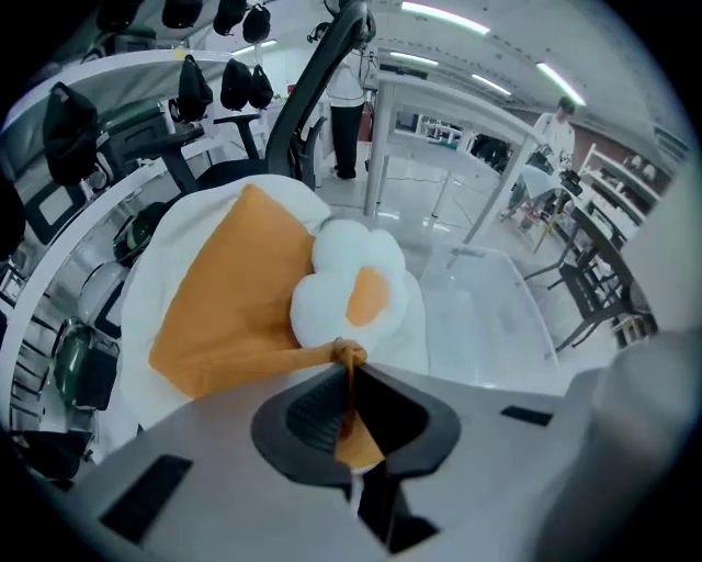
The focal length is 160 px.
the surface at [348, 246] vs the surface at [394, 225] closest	surface at [348, 246]
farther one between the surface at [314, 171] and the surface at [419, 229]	surface at [419, 229]
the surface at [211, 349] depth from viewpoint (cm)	25.9
